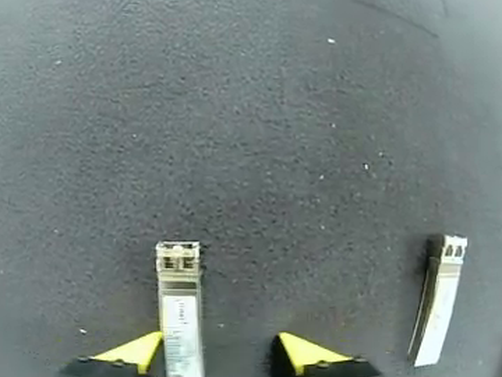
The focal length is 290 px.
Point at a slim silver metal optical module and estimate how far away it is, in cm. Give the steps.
Position in the image: (176, 257)
Edges: (159, 317), (201, 316)
Apparent size = √((201 - 159)² + (317 - 316)²) = 42 px
Real size ≈ 1.5 cm
Depth = focal length · real size / apparent size = 290 · 1.5 / 42 = 10.4 cm
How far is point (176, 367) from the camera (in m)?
0.100
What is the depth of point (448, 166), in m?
0.101
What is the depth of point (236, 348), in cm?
10.4
